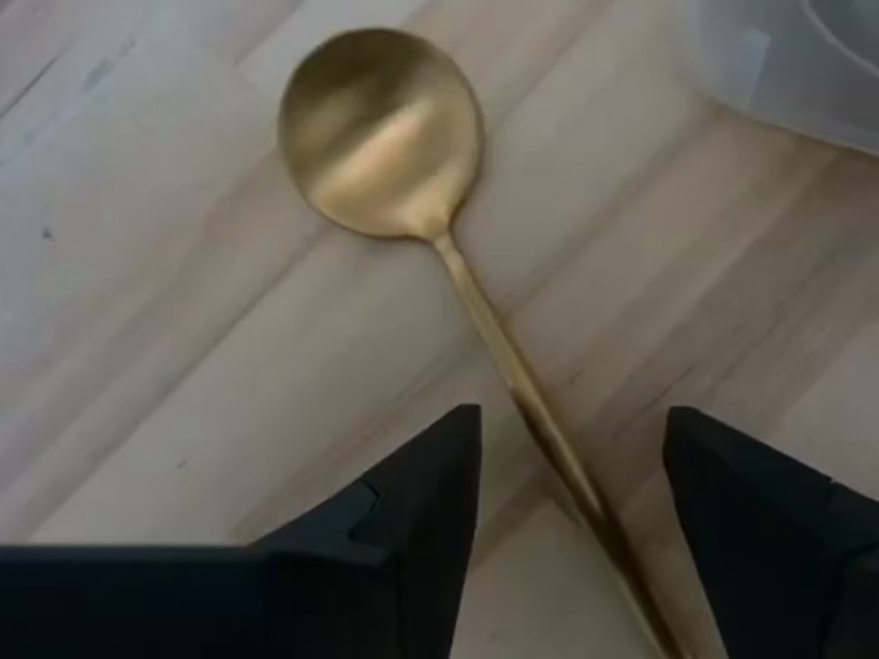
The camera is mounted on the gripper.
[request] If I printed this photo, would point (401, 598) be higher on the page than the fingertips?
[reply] No.
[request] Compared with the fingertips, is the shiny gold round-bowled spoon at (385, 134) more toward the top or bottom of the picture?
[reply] The shiny gold round-bowled spoon at (385, 134) is nearer the top of the picture than the fingertips.
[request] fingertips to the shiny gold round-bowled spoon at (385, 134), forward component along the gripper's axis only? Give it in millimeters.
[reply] 22 mm forward.
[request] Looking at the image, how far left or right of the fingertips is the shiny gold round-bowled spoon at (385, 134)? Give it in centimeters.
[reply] Approximately 3.8 cm left.
